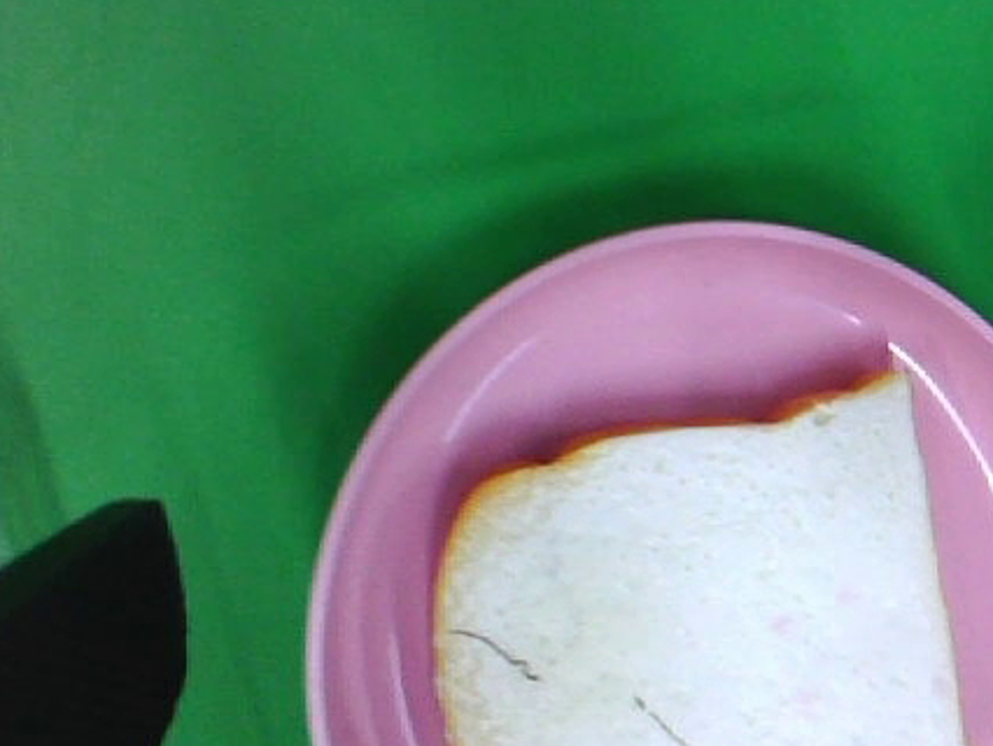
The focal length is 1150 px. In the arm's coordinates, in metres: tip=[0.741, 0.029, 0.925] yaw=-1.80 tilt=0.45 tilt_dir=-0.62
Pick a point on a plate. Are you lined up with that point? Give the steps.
Plate: pixel (686, 322)
Spot straight below the gripper: (502, 427)
Gap right in the image ≈ 0.049 m
Gap up in the image ≈ 0.028 m
Image right, in the arm's axes = (cos(yaw), sin(yaw)) = (cos(-1.80), sin(-1.80)) = (-0.227, -0.974)
Image up, in the arm's axes = (-sin(yaw), cos(yaw)) = (0.974, -0.227)
Move = gap right · image right + gap up · image up = 0.049 · (-0.227, -0.974) + 0.028 · (0.974, -0.227) = (0.016, -0.054) m
Target = tip + move = (0.741, 0.029) + (0.016, -0.054) = (0.757, -0.025) m
Length of the move = √(0.016² + (-0.054)²) = 0.056 m
Lined up (within 0.02 m)? 0.056 ≥ 0.02, so no
